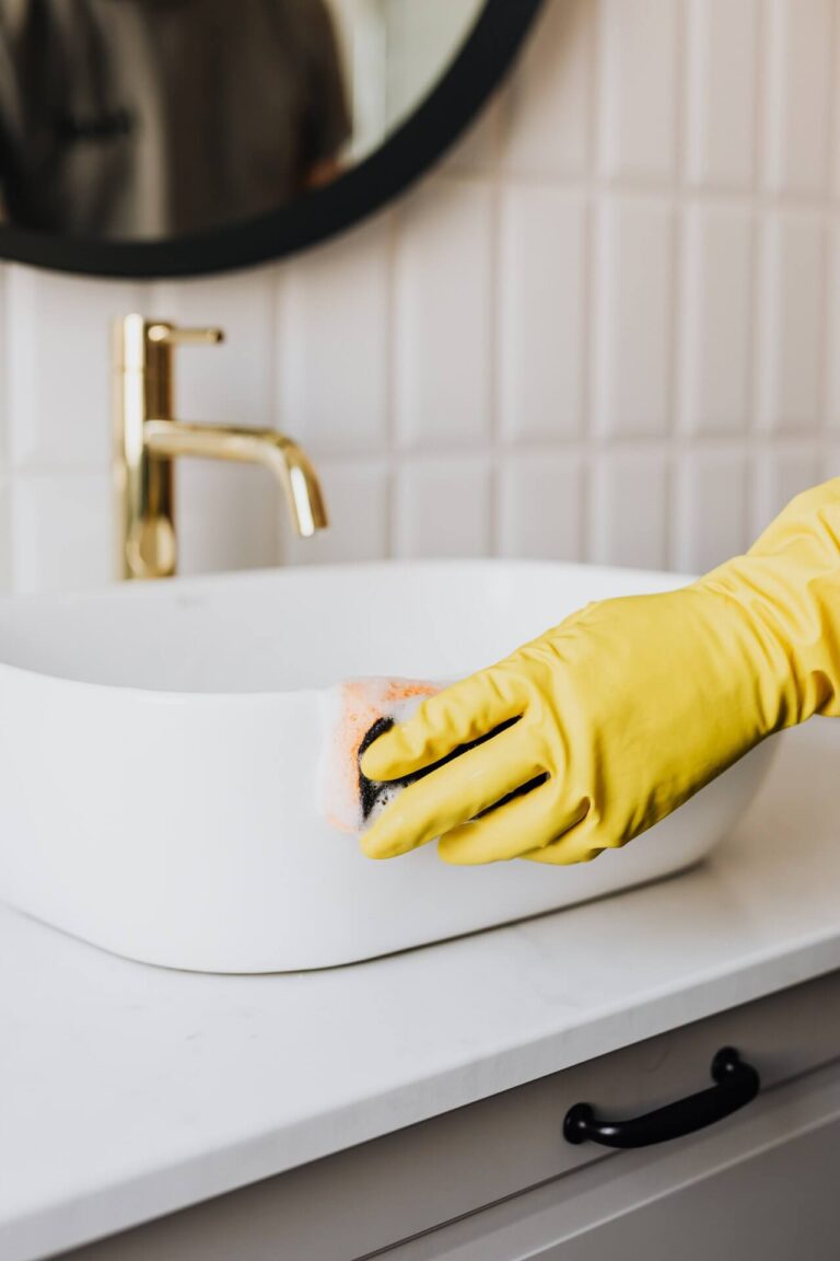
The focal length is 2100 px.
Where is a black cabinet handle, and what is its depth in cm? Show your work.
Location: (672, 1114)
Edge pixels: (568, 1140), (759, 1079)
Apparent size = sqrt((759 - 568)^2 + (1140 - 1079)^2) = 201 px
Physical size ≈ 9.2 cm
Distance from the camera = focal length * physical size / apparent size = 2100 * 9.2 / 201 = 96.1 cm
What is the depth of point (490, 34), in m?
1.579
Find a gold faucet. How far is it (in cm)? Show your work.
Location: (176, 439)
Edge pixels: (116, 323), (302, 535)
Apparent size = sqrt((302 - 116)^2 + (535 - 323)^2) = 282 px
Physical size ≈ 18.2 cm
Distance from the camera = focal length * physical size / apparent size = 2100 * 18.2 / 282 = 135.5 cm
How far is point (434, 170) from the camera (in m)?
1.605
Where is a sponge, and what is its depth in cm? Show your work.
Location: (357, 736)
Edge pixels: (339, 830), (387, 679)
Apparent size = sqrt((387 - 339)^2 + (830 - 679)^2) = 158 px
Physical size ≈ 6.7 cm
Distance from the camera = focal length * physical size / apparent size = 2100 * 6.7 / 158 = 89.1 cm
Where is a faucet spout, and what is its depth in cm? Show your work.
Location: (247, 453)
Edge pixels: (147, 420), (323, 496)
Apparent size = sqrt((323 - 147)^2 + (496 - 420)^2) = 192 px
Physical size ≈ 11.7 cm
Distance from the camera = focal length * physical size / apparent size = 2100 * 11.7 / 192 = 128.0 cm
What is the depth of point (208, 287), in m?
1.497
